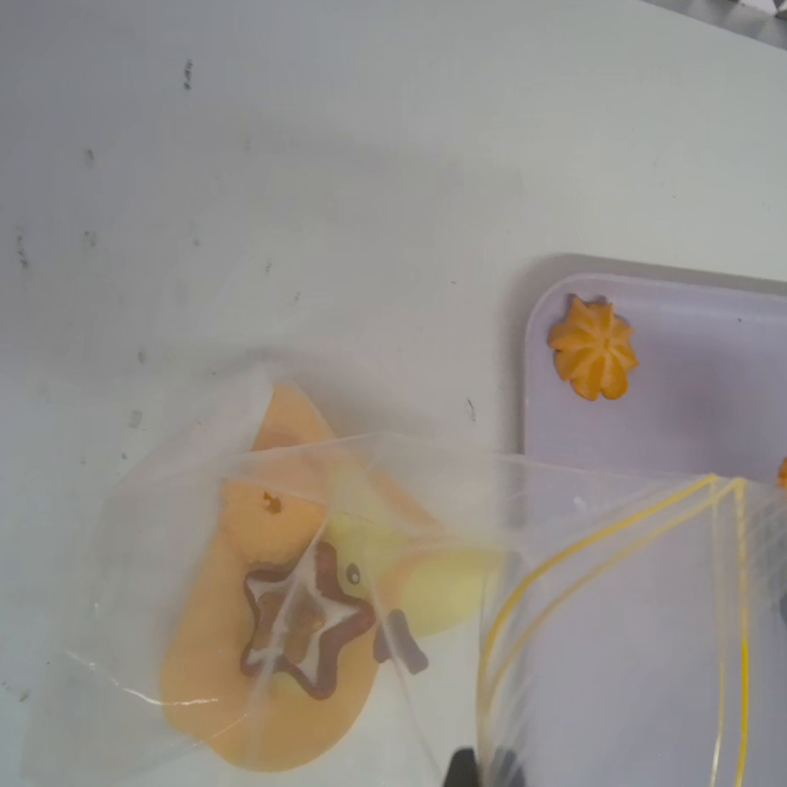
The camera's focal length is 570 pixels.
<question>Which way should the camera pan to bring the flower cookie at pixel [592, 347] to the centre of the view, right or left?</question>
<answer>right</answer>
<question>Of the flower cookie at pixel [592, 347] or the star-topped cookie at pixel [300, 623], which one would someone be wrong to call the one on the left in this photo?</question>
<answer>the flower cookie</answer>
